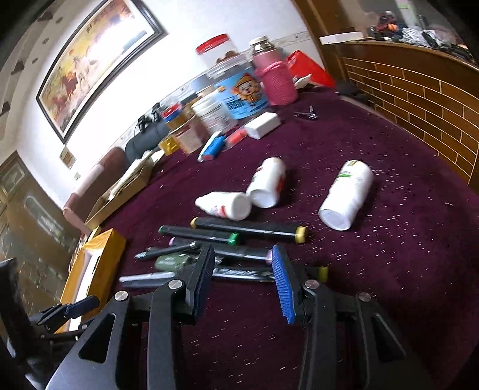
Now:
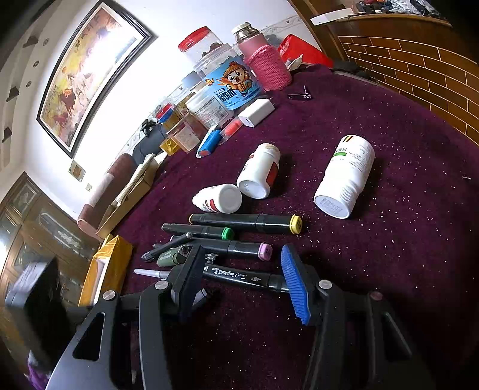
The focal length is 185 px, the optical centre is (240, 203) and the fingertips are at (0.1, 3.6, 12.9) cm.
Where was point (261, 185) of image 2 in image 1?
[270, 196]
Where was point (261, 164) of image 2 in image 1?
[271, 177]
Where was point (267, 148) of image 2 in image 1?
[275, 162]
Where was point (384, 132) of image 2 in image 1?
[381, 160]
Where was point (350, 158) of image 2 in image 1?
[354, 180]
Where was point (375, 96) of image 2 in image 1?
[377, 126]
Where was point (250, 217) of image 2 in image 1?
[256, 225]
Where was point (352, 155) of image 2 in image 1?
[355, 177]
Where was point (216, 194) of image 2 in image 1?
[229, 201]
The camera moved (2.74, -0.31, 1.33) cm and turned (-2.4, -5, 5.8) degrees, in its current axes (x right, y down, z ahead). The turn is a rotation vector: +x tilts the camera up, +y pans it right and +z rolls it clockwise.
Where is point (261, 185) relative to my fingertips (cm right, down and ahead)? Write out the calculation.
In image 1: (270, 196)
Lens distortion: small
Without the rotation = (270, 196) rotated by (2.4, 5, -5.8) degrees = (286, 184)
Disparity in x = 286 - 261 = 25 px
Pixels from centre = 286 - 240 = 46 px
Depth = (focal length * move right - pixels from centre * move ahead) / disparity = (185 * 2.74 - 46 * 1.33) / 25 = (506.9 - 61.18) / 25 = 445.72 / 25 = 17.8 cm
Right of the camera = (x - centre x) * depth / focal length = (261 - 240) * 17.8 / 185 = 2.0 cm
Down from the camera = (y - centre y) * depth / focal length = (185 - 203) * 17.8 / 185 = -1.7 cm
Offset = (right, down, depth) - fingertips = (2.0, -1.7, 17.8) - (0.1, 3.6, 12.9) = (1.9, -5.3, 4.9) cm
Is that point where the fingertips would close? no
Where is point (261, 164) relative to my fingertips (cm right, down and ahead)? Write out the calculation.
In image 1: (271, 177)
Lens distortion: small
Without the rotation = (271, 177) rotated by (2.4, 5, -5.8) degrees = (285, 165)
Disparity in x = 285 - 261 = 24 px
Pixels from centre = 285 - 240 = 45 px
Depth = (focal length * move right - pixels from centre * move ahead) / disparity = (185 * 2.74 - 45 * 1.33) / 24 = (506.9 - 59.85) / 24 = 447.05 / 24 = 18.6 cm
Right of the camera = (x - centre x) * depth / focal length = (261 - 240) * 18.6 / 185 = 2.1 cm
Down from the camera = (y - centre y) * depth / focal length = (164 - 203) * 18.6 / 185 = -3.9 cm
Offset = (right, down, depth) - fingertips = (2.1, -3.9, 18.6) - (0.1, 3.6, 12.9) = (2.0, -7.5, 5.7) cm
Is that point where the fingertips would close? no
